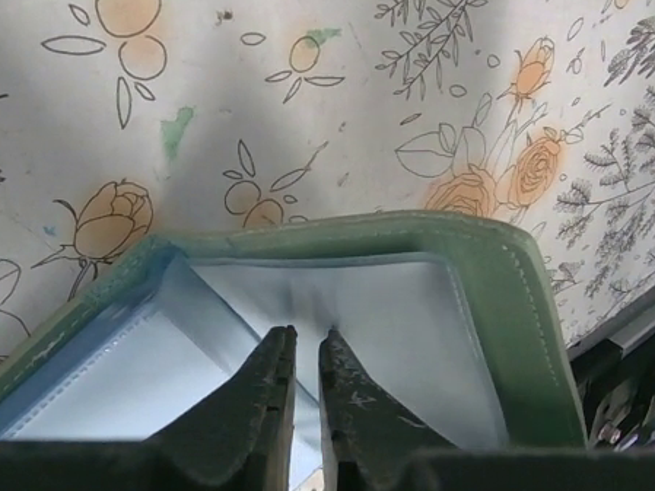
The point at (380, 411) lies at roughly four inches from the camera.
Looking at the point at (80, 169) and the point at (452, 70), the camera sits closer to the point at (80, 169).
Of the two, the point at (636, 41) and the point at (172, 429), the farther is the point at (636, 41).
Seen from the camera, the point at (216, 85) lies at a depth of five inches.
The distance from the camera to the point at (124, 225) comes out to five inches.
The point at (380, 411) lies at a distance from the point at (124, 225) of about three inches.
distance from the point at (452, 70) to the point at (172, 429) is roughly five inches
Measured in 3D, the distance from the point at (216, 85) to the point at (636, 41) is seven inches.
